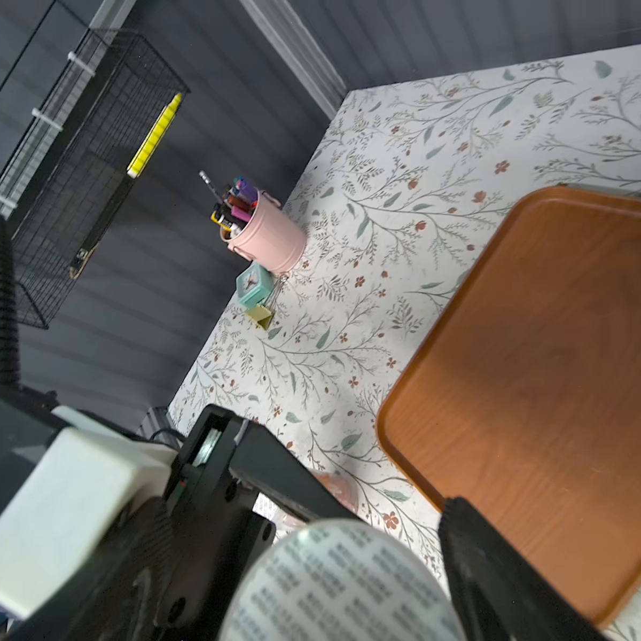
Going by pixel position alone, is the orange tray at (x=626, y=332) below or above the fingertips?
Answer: above
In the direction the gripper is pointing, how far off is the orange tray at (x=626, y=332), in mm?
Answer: 187 mm
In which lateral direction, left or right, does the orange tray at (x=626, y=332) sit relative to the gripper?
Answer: right
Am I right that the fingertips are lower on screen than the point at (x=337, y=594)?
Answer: no
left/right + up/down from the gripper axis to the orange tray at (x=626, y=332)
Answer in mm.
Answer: right 248 mm and down 50 mm
